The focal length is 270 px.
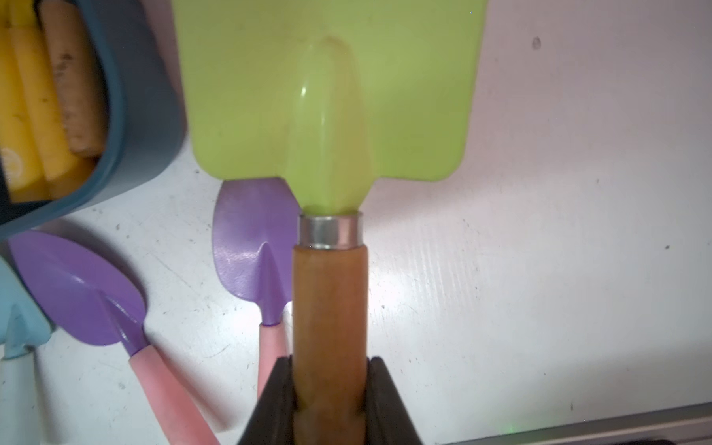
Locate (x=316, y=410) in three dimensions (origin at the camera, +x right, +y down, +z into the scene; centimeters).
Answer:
(-1.0, 4.5, 6.8)

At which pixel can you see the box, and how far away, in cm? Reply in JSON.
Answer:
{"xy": [141, 108], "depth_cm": 12.6}

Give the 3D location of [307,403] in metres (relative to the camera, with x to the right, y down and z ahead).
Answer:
(-0.013, 0.044, 0.068)

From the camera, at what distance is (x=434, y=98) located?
0.081m

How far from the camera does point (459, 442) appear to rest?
0.232 m

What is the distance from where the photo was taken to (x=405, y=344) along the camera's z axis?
8.00 inches

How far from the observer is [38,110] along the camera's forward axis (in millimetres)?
145

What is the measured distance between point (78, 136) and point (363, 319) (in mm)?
198

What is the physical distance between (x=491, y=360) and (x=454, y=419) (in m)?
0.055

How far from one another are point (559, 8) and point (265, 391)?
9.25 inches

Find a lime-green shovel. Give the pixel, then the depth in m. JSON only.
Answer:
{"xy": [329, 88], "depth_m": 0.071}

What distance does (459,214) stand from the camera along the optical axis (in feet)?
0.611

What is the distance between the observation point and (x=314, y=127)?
72 mm

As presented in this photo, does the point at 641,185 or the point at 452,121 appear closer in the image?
the point at 452,121

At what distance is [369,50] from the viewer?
0.071 m

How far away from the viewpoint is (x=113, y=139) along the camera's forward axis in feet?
0.379

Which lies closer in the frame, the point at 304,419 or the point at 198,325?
the point at 304,419

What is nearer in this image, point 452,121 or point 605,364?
point 452,121

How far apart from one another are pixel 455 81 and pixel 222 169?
0.073m
